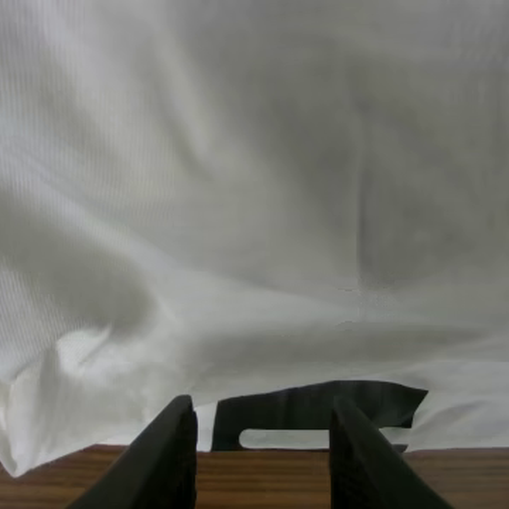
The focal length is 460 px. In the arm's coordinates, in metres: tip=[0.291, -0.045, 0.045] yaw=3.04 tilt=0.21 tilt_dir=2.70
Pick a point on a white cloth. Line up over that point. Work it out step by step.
White cloth: at (219, 198)
Spot straight below the gripper: (227, 268)
Gap right in the picture ≈ -0.001 m
Gap up in the picture ≈ 0.024 m
Picture right, in the arm's axes = (cos(yaw), sin(yaw)) = (cos(3.04), sin(3.04)) = (-0.995, 0.101)
Picture up, in the arm's axes = (-sin(yaw), cos(yaw)) = (-0.101, -0.995)
Move = gap right × picture right + gap up × picture up = -0.001 × (-0.995, 0.101) + 0.024 × (-0.101, -0.995) = (-0.001, -0.024) m
New position = tip + move = (0.291, -0.045) + (-0.001, -0.024) = (0.290, -0.069) m
Distance to move = √((-0.001)² + (-0.024)²) = 0.024 m
Lined up before the move (within 0.02 m)? 0.024 ≥ 0.02, so no
